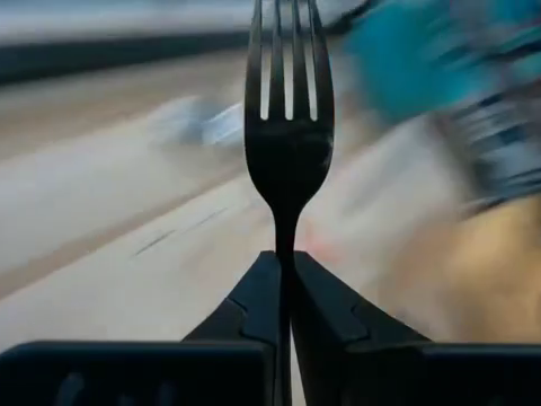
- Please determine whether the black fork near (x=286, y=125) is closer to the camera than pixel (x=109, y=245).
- Yep
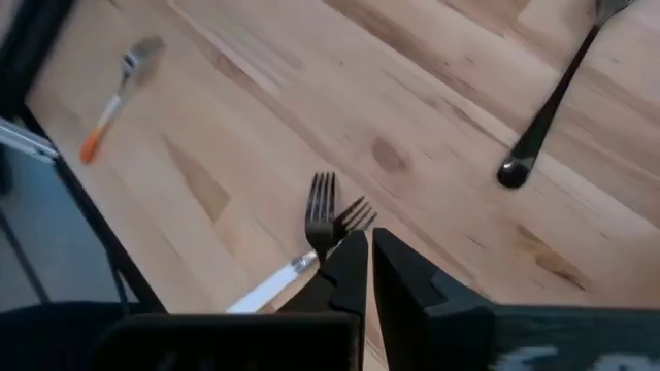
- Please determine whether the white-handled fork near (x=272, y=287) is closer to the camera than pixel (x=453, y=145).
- Nope
